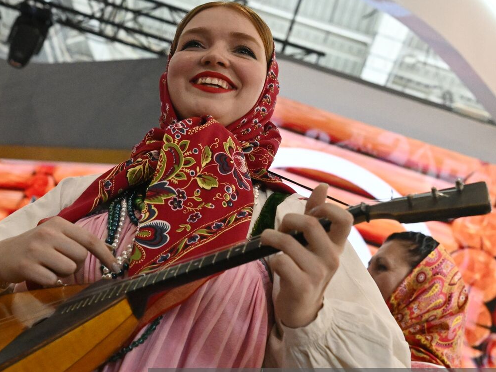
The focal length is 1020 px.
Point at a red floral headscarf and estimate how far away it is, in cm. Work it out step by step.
Position in the image: (192, 180)
Opposite edges: (71, 220), (278, 91)
Size in pixels = √((278 − 71)² + (220 − 91)²) = 244 px
Real size ≈ 26.3 cm
Distance from the camera = focal length × real size / size in pixels = 1020 × 26.3 / 244 = 109.9 cm
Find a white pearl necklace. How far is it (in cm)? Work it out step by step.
Position in the image: (116, 239)
Opposite edges: (111, 278), (125, 199)
Size in pixels = √((125 − 111)² + (278 − 199)²) = 80 px
Real size ≈ 8.6 cm
Distance from the camera = focal length × real size / size in pixels = 1020 × 8.6 / 80 = 109.7 cm
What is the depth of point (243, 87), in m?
1.204
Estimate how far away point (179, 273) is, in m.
0.955
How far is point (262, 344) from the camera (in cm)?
104.3
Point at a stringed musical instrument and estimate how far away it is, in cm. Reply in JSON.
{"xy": [55, 352], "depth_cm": 97.0}
